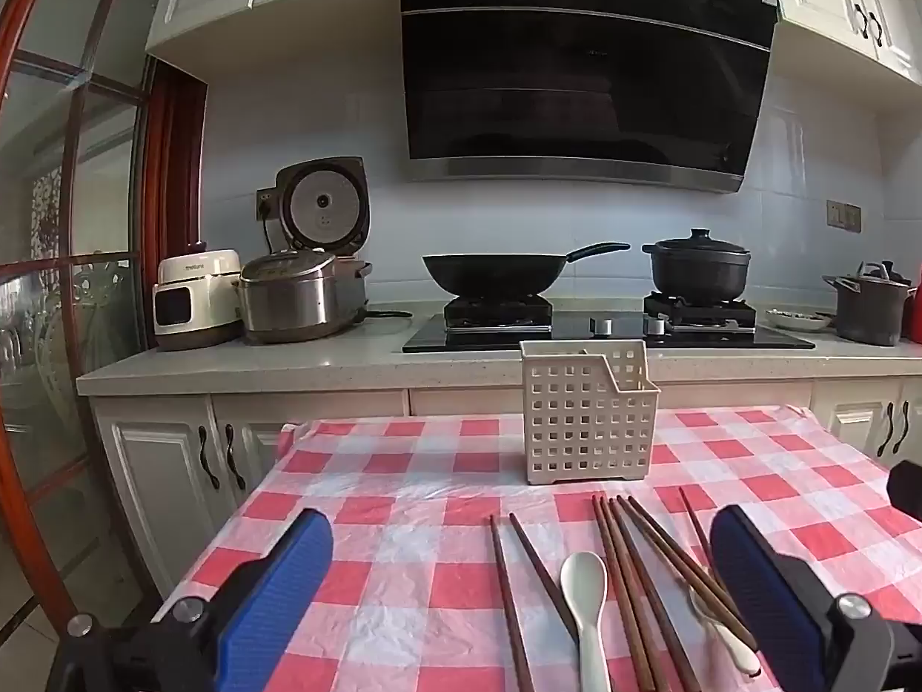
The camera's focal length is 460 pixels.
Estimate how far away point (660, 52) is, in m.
0.85
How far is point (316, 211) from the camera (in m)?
1.06
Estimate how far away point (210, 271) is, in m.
0.86
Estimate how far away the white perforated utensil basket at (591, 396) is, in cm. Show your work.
Physical span ~ 14.2 cm
Edges: (524, 413), (655, 408)
Span in the image = sqrt((655 - 524)**2 + (413 - 408)**2) = 131 px
Distance from the camera = focal length * physical span / span in the image = 460 * 14.2 / 131 = 49.9 cm
